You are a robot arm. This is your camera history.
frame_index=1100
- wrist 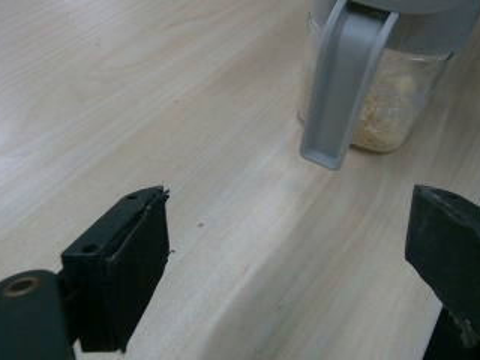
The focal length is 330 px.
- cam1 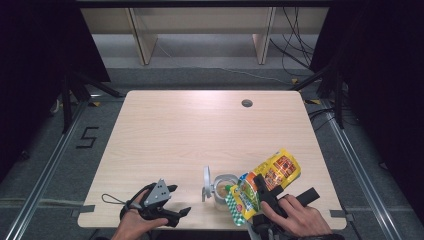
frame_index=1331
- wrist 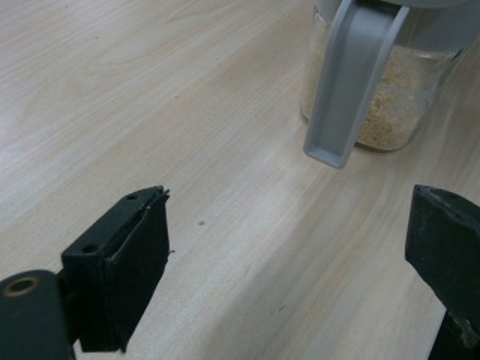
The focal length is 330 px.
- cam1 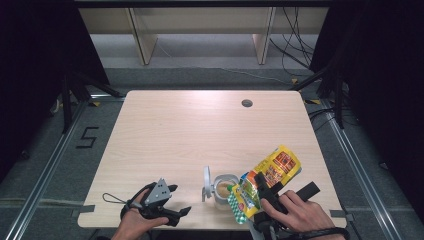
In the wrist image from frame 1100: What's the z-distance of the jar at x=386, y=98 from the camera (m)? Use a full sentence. In camera coordinates, the jar at x=386, y=98 has a depth of 0.154 m.
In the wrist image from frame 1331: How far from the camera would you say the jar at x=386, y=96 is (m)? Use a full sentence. The range from the camera to the jar at x=386, y=96 is 0.152 m.
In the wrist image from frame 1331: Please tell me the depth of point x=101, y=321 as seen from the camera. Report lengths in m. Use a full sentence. The estimated depth of point x=101, y=321 from the camera is 0.066 m.
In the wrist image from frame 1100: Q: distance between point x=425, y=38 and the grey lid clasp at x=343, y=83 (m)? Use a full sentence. The distance from point x=425, y=38 to the grey lid clasp at x=343, y=83 is 0.038 m.
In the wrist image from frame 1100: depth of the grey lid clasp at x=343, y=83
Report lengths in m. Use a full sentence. The range from the camera to the grey lid clasp at x=343, y=83 is 0.127 m.
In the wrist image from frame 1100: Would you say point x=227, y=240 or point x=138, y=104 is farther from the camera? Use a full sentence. In terms of distance to the camera, between point x=227, y=240 and point x=138, y=104 the larger belongs to point x=138, y=104.
